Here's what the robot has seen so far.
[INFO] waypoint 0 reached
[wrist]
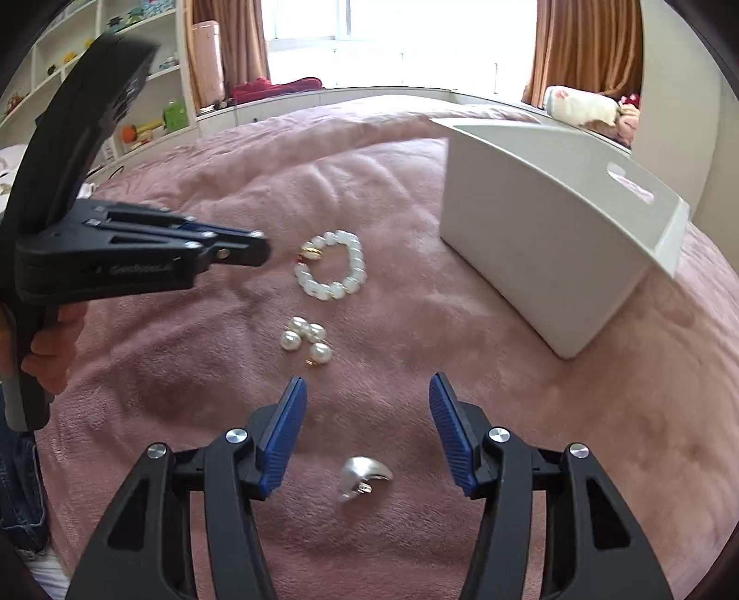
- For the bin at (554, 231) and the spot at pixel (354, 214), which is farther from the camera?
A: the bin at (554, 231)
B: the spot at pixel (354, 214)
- B: the spot at pixel (354, 214)
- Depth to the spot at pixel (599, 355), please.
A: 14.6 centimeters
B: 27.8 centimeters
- A: 14.6 centimeters
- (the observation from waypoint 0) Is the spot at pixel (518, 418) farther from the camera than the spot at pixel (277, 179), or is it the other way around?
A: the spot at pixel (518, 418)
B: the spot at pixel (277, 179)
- B: the spot at pixel (277, 179)
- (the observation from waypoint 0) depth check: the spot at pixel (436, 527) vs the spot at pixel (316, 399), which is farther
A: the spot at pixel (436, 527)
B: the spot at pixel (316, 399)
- B: the spot at pixel (316, 399)
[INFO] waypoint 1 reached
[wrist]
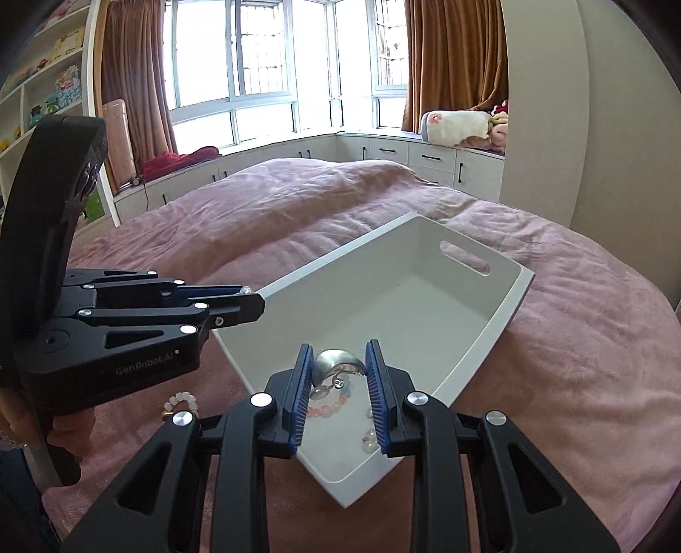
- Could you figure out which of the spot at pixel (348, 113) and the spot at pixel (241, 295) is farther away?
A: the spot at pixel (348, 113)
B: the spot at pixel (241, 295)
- A: the spot at pixel (348, 113)
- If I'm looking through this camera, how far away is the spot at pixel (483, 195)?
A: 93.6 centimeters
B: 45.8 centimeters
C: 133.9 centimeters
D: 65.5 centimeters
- C: 133.9 centimeters
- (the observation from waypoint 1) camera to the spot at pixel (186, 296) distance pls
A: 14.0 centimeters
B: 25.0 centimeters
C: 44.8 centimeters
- A: 14.0 centimeters
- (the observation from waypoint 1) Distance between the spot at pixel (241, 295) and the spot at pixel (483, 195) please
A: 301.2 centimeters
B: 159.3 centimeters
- B: 159.3 centimeters
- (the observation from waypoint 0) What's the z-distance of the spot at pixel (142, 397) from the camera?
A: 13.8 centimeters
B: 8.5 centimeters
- A: 13.8 centimeters
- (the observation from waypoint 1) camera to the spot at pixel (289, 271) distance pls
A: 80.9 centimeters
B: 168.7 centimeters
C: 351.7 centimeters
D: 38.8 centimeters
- D: 38.8 centimeters
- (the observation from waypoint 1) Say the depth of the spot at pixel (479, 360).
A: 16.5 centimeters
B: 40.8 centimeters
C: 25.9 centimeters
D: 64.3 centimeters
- A: 16.5 centimeters
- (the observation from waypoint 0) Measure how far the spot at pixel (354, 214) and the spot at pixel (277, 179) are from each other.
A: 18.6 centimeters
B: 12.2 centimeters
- B: 12.2 centimeters
